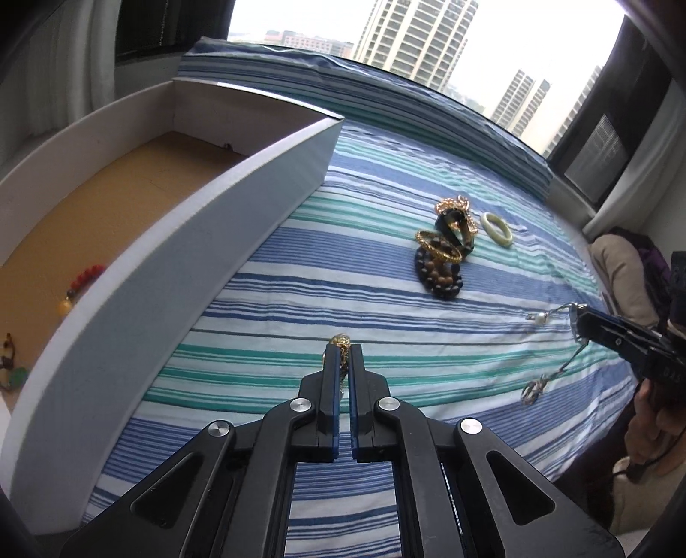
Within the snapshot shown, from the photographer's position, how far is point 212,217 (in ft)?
0.482

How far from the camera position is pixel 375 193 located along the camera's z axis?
0.371 m

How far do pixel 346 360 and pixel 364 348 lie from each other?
11.0cm

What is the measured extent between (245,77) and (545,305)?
30.73 inches

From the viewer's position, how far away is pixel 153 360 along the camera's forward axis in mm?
145

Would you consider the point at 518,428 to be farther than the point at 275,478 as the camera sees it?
Yes

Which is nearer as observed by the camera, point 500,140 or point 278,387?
point 278,387

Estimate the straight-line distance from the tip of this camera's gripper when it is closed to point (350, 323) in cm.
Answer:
10.3

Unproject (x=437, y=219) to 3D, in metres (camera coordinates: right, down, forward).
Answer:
(0.140, -0.093, 0.356)

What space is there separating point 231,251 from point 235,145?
0.229 metres

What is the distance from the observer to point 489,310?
301mm

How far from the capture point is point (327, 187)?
344 mm

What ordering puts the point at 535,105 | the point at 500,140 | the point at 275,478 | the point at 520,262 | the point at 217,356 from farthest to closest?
the point at 535,105, the point at 500,140, the point at 520,262, the point at 217,356, the point at 275,478

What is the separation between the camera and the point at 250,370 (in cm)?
18.4

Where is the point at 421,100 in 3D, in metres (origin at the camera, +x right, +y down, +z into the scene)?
(0.205, -0.465, 0.531)

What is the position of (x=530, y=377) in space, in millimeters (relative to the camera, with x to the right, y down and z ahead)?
(239, 119, 257)

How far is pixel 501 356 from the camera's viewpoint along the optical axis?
261 mm

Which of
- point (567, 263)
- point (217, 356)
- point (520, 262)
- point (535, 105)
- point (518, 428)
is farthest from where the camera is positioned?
point (535, 105)

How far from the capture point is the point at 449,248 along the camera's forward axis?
0.314 metres

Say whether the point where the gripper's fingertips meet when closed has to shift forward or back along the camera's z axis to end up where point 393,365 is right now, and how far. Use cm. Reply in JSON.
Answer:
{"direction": "forward", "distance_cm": 9.1}

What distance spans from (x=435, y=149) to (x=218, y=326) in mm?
652

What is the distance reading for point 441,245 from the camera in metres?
0.317

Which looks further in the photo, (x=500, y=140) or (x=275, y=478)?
(x=500, y=140)

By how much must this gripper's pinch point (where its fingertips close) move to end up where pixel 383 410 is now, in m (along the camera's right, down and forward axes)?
(0.014, 0.006, -0.054)

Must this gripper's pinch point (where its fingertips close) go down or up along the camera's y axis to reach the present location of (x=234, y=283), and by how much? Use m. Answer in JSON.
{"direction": "up", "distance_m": 0.035}

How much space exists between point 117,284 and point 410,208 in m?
0.370

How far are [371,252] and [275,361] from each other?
0.532ft
